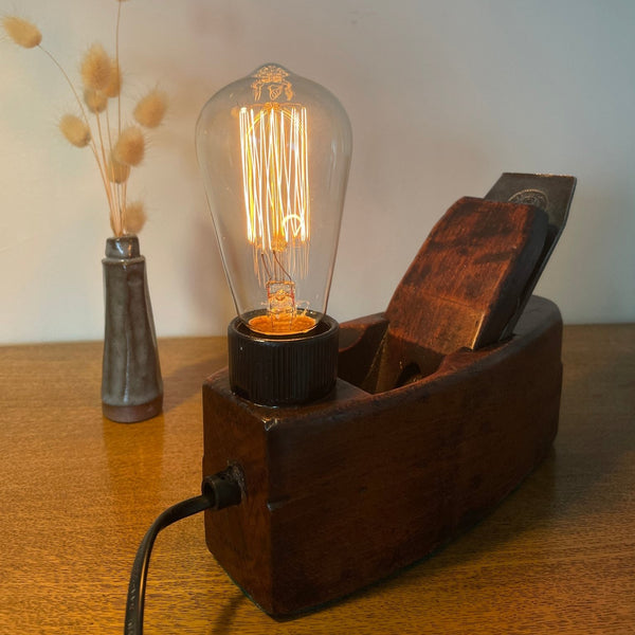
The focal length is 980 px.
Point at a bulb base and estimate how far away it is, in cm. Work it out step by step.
Pixel: (283, 364)
Edges: (229, 367), (337, 361)
Size in the image = sqrt((337 - 229)^2 + (367 - 361)^2) = 108 px
True size ≈ 4.3 cm
Distance = focal length * true size / size in the image = 980 * 4.3 / 108 = 39.0 cm
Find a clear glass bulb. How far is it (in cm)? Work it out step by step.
Pixel: (276, 193)
Edges: (270, 64), (283, 334)
Size in the image = sqrt((283 - 270)^2 + (334 - 64)^2) = 270 px
True size ≈ 12.1 cm
Distance = focal length * true size / size in the image = 980 * 12.1 / 270 = 43.9 cm
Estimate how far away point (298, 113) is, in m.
0.43
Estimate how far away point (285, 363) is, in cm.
39.0
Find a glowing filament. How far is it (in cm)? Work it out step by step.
Pixel: (276, 187)
Edges: (272, 103), (280, 278)
Size in the image = sqrt((280 - 272)^2 + (278 - 103)^2) = 175 px
True size ≈ 7.8 cm
Distance = focal length * true size / size in the image = 980 * 7.8 / 175 = 43.7 cm
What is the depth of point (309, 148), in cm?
43.3
